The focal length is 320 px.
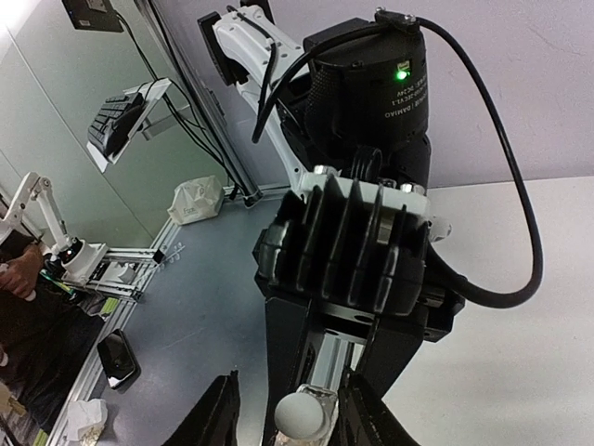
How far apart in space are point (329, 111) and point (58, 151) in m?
1.853

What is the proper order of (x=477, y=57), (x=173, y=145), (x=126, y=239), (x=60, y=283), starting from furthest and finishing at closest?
(x=126, y=239) > (x=173, y=145) > (x=60, y=283) > (x=477, y=57)

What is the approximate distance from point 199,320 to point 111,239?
1628 millimetres

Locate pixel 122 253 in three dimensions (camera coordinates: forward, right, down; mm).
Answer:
(852, -492, 86)

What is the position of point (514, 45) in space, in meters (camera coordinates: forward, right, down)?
(0.380, 0.369, -0.292)

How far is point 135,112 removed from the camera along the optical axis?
0.493 m

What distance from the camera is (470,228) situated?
0.506m

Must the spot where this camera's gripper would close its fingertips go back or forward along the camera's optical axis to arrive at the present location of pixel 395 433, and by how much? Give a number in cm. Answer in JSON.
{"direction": "back", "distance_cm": 3.4}

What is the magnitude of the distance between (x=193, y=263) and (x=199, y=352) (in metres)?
0.240

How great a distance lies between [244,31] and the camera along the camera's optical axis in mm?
302

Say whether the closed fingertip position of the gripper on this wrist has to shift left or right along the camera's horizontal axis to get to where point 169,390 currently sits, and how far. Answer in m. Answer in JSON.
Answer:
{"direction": "left", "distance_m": 0.214}

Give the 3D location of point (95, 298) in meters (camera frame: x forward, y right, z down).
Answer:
(0.779, -0.556, 0.213)

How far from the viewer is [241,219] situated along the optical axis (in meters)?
0.763

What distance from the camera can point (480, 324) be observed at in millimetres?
382

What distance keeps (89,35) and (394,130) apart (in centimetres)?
137.4

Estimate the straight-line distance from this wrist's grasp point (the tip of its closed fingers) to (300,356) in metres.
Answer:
0.034

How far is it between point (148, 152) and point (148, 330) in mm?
1042

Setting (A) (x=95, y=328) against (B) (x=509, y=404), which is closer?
(B) (x=509, y=404)

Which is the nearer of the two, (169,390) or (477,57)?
(477,57)

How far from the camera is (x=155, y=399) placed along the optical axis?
47.7 cm

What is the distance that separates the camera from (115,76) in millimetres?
1094

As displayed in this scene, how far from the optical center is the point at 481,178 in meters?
0.579

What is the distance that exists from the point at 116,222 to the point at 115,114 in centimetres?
138.4

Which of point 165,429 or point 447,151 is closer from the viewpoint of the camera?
point 165,429

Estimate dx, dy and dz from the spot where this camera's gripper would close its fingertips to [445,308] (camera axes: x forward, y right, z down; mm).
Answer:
(40, 70, -12)

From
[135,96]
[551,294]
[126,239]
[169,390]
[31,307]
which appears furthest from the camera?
[126,239]

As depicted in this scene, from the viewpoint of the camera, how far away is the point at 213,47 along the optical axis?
35.0 centimetres
